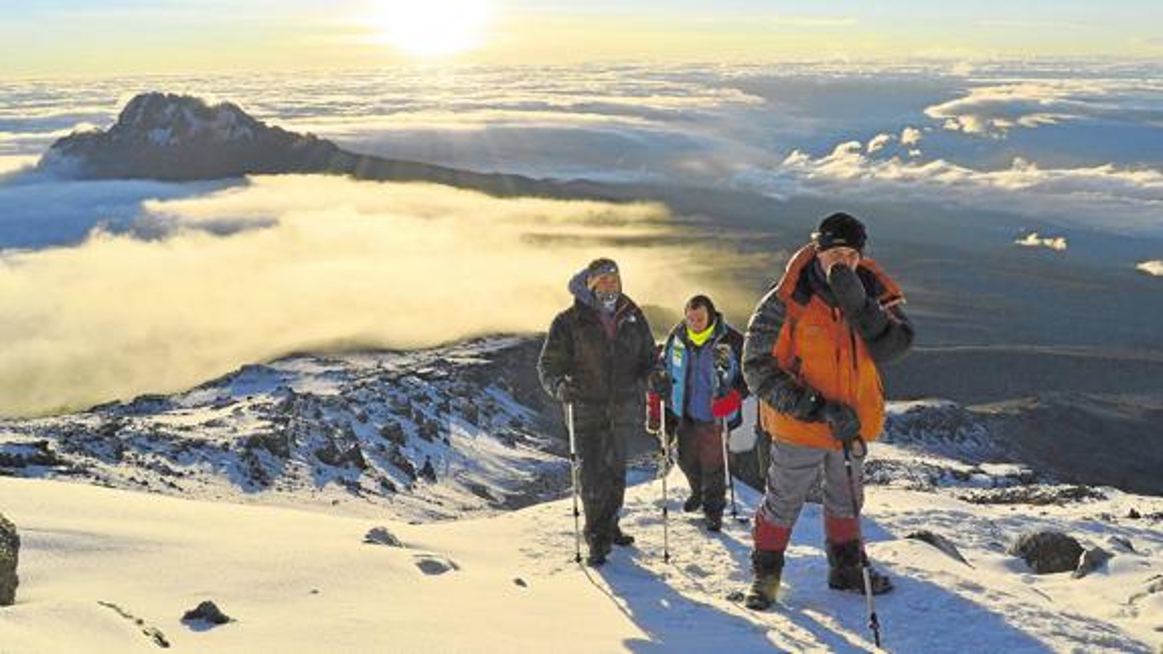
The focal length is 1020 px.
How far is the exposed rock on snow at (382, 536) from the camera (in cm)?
936.7
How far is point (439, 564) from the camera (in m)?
7.88
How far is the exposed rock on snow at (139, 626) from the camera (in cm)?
509.8
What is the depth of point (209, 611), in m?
5.66
